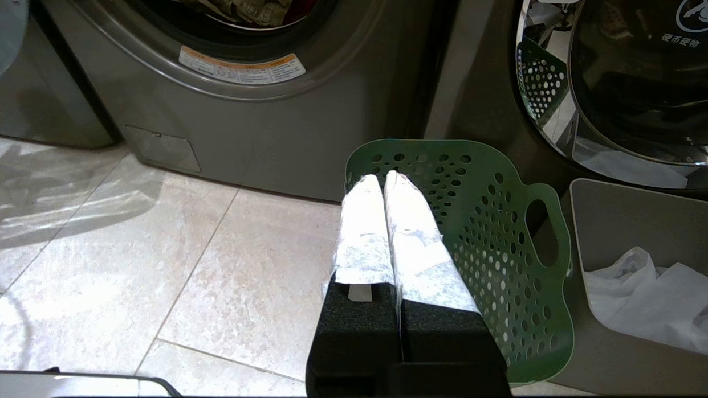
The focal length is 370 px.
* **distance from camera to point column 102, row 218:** 883mm.
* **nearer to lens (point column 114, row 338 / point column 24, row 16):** Point column 24, row 16.
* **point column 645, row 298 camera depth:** 634mm.
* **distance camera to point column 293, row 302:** 786mm.
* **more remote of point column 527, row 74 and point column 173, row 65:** Point column 173, row 65.
